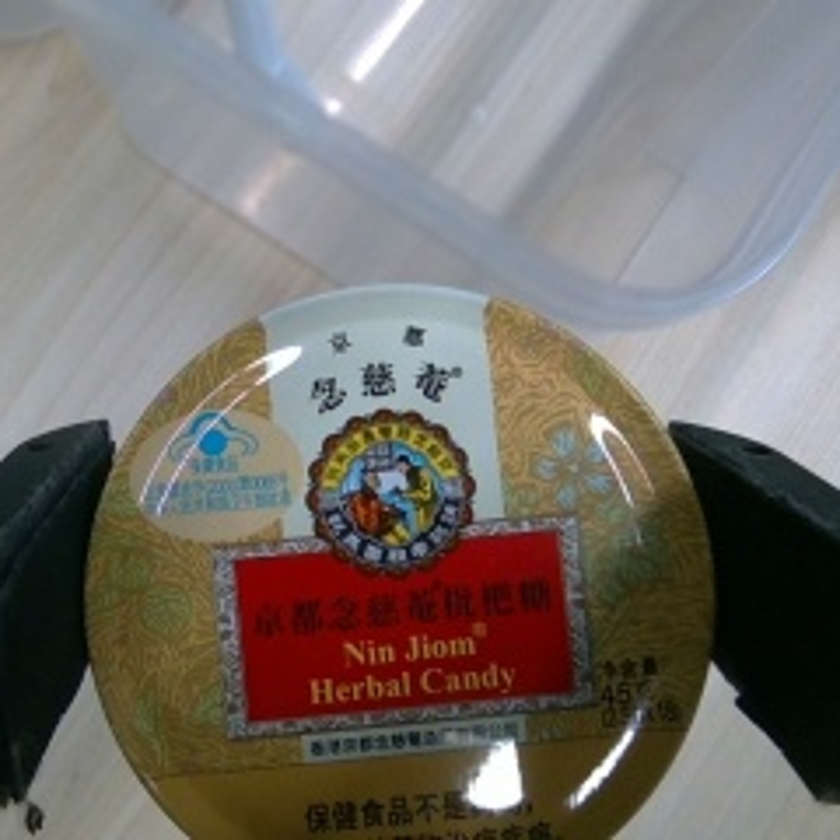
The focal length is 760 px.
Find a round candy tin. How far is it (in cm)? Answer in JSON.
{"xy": [397, 579], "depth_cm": 7.8}
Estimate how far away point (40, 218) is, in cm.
24.7
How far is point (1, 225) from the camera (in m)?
0.247
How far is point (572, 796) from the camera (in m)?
0.077
